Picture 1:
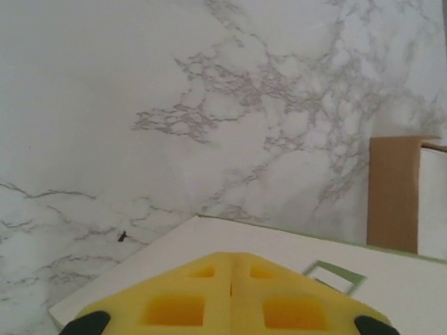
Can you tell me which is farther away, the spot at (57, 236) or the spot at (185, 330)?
spot at (57, 236)
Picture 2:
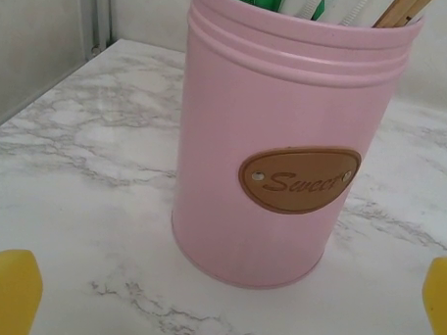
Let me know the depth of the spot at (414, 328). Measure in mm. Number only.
218
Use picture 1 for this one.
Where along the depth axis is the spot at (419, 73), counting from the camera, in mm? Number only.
521
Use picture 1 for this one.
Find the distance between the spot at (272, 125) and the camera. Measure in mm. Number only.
322
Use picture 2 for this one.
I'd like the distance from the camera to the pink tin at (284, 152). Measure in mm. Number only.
163
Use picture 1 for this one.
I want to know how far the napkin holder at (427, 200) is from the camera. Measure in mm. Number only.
483
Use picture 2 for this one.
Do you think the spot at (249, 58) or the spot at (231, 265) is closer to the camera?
spot at (249, 58)
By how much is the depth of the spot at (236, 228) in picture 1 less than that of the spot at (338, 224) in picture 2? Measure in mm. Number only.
45
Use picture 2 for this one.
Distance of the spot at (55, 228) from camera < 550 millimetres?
yep
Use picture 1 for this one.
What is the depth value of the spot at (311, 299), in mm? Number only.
70
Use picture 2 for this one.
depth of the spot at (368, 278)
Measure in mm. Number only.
242
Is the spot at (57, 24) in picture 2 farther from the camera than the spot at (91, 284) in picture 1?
yep
